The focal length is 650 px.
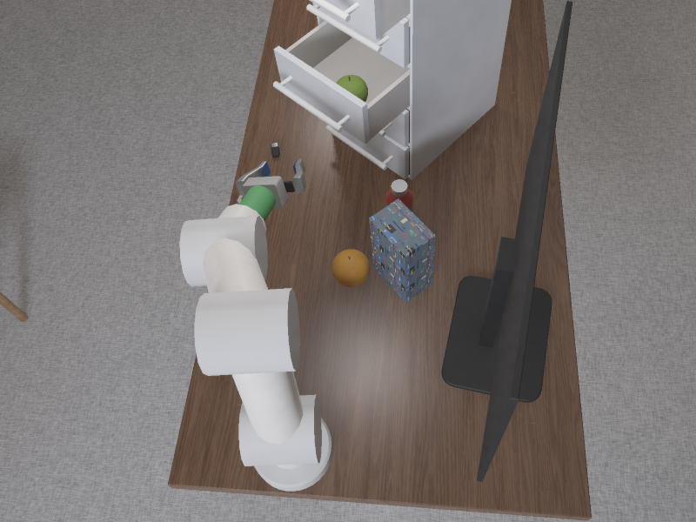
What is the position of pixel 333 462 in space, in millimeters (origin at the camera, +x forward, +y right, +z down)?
(1073, -24, 332)

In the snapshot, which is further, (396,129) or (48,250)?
(48,250)

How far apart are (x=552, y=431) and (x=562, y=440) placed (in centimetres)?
2.0

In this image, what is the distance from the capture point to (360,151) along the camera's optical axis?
4.367ft

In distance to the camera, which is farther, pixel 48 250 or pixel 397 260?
pixel 48 250

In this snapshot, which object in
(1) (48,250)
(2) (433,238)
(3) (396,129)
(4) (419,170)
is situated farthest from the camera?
(1) (48,250)

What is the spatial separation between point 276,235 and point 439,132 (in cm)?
39.1

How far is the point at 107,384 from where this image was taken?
211.7 cm

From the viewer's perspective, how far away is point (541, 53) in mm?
1510

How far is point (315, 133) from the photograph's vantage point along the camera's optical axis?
4.727ft

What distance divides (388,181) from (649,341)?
3.864 ft

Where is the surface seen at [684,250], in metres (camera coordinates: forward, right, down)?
(2.194, 1.134, -0.034)

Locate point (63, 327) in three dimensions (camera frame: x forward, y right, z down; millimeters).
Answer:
(2236, -976, 229)

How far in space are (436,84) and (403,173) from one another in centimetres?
21.1

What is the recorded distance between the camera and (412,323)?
1.189 meters

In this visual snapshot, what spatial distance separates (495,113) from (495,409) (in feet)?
2.707

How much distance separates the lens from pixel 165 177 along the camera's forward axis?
2.541 meters

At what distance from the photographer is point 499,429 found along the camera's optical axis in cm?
69.5

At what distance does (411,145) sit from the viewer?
1.260m

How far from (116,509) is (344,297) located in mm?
1166

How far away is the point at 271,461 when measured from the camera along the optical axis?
0.954 metres

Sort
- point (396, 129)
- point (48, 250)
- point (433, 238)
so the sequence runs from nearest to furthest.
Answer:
point (433, 238) → point (396, 129) → point (48, 250)

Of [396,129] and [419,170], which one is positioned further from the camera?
[419,170]
